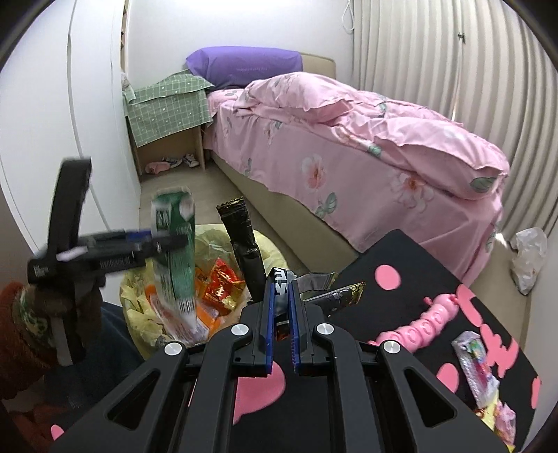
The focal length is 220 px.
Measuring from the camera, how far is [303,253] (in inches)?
34.11

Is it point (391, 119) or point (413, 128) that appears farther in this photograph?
point (391, 119)

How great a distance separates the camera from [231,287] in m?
0.28

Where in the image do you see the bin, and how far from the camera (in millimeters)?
(140, 300), 228 millimeters

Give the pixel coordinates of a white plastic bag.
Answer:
[528, 254]

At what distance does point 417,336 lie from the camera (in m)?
0.17

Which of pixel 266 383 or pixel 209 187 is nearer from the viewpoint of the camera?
pixel 266 383

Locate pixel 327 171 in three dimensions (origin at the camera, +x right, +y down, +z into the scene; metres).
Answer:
(0.136, -0.177, 0.586)

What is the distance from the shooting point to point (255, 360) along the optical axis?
68mm

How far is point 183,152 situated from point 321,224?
1.63 m

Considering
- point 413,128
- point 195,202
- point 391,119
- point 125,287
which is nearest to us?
point 125,287

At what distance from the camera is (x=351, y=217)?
0.56 m

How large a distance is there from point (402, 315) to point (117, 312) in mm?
475

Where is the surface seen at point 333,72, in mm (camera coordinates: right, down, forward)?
(628, -1876, 1932)

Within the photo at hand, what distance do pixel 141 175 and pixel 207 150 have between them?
0.67m

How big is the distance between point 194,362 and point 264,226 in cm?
105.0

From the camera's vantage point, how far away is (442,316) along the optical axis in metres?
0.19

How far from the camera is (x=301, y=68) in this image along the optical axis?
1.67 m

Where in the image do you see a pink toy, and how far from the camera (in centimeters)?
(426,324), 18.3 centimeters

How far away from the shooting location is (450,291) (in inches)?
9.66
